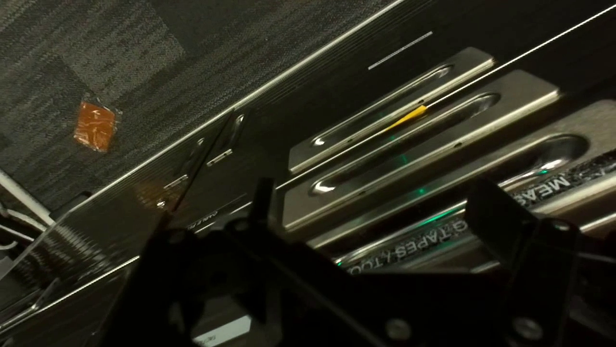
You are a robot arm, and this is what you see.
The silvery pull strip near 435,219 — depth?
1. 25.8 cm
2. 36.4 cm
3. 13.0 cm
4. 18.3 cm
4.
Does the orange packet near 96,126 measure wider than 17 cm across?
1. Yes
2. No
2.
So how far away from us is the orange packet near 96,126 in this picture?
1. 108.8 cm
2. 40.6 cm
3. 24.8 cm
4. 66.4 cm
1.
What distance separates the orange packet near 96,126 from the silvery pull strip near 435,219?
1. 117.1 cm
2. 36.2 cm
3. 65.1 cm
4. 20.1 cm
1.
